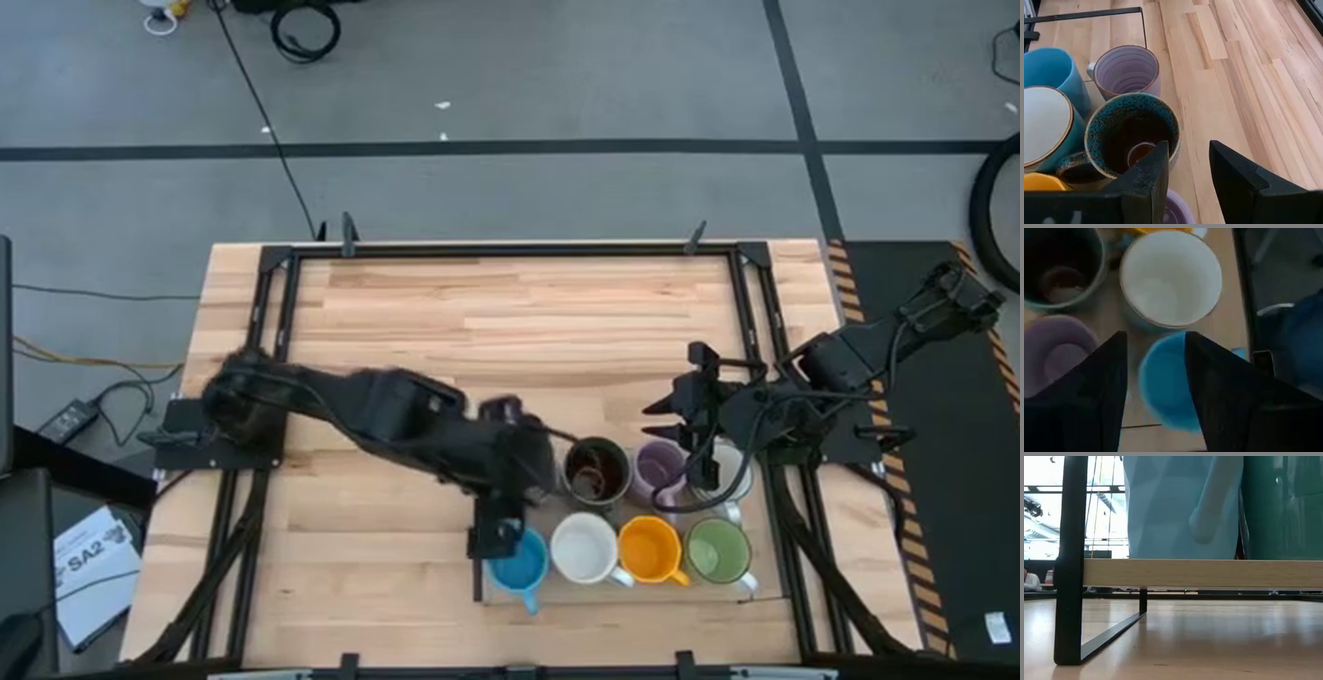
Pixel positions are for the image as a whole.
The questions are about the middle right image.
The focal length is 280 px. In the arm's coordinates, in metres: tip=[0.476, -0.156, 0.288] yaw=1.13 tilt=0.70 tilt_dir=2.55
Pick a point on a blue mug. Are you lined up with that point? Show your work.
Blue mug: pixel (1170, 394)
Spot straight below the gripper: (1117, 384)
Error right in the picture ≈ 0.042 m
Error up in the picture ≈ -0.014 m
Picture right, in the arm's axes = (cos(yaw), sin(yaw)) = (cos(1.13), sin(1.13)) = (0.427, 0.904)
Picture up, in the arm's axes = (-sin(yaw), cos(yaw)) = (-0.904, 0.427)
Move = error right · picture right + error up · picture up = 0.042 · (0.427, 0.904) + (-0.014) · (-0.904, 0.427) = (0.031, 0.032) m
Target = tip + move = (0.476, -0.156) + (0.031, 0.032) = (0.507, -0.124) m
Length of the move = √(0.031² + 0.032²) = 0.045 m
Lined up (within 0.02 m)? 0.045 ≥ 0.02, so no
